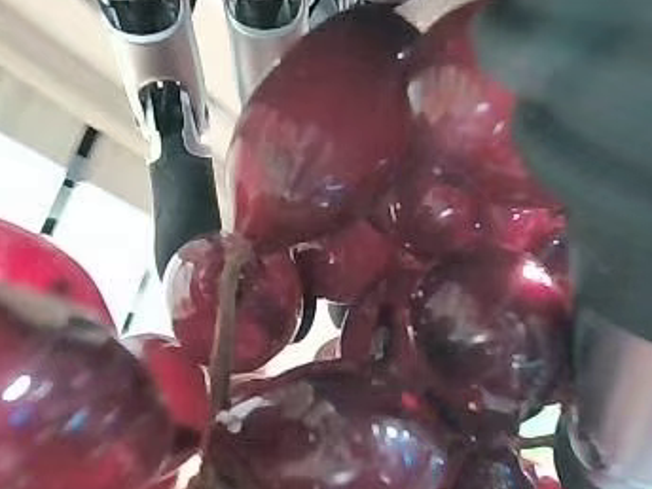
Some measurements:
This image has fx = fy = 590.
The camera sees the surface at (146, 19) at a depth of 11.4 cm.
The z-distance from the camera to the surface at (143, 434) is 6.9 cm.
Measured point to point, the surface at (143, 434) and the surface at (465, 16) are 6.1 cm apart.
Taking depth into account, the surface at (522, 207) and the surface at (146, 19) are 7.9 cm apart.
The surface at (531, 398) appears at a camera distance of 8.0 cm.
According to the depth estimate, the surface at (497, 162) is 7.2 cm from the camera.
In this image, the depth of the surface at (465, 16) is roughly 6.8 cm.
